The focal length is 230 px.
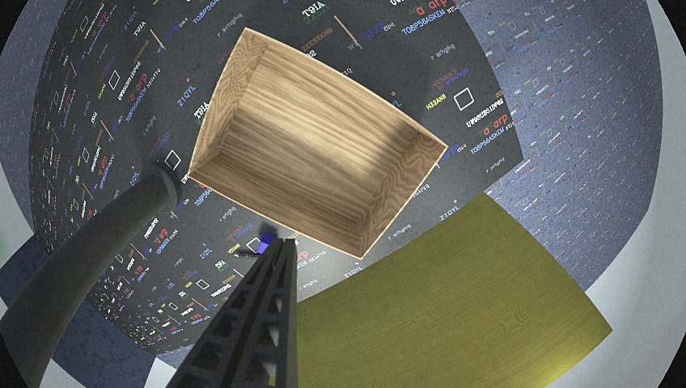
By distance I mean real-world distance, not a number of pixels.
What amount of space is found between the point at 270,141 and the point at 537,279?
61.3 centimetres

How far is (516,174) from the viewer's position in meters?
1.046

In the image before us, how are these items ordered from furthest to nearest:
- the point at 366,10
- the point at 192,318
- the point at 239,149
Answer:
the point at 192,318
the point at 239,149
the point at 366,10

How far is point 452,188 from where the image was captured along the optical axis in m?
0.341

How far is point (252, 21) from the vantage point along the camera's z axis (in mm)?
220

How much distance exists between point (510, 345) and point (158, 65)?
0.805 metres

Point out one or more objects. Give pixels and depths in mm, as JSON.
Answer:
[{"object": "cube", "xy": [264, 242], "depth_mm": 340}, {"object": "bin", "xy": [309, 146], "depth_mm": 299}]

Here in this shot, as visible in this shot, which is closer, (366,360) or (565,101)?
(366,360)

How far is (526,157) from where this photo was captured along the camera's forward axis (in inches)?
39.42

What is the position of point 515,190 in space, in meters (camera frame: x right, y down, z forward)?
(1.019, -0.021, 1.093)

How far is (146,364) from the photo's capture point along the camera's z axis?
24.82 inches

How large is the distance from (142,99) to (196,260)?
31.8 cm

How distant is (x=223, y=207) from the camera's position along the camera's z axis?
0.336 m

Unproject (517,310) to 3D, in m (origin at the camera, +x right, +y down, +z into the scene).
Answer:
(0.385, 0.258, 0.359)

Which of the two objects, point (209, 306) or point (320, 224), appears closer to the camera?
point (320, 224)

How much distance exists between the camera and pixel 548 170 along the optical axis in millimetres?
1047

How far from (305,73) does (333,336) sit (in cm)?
71.9

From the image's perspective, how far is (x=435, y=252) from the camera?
0.656 m
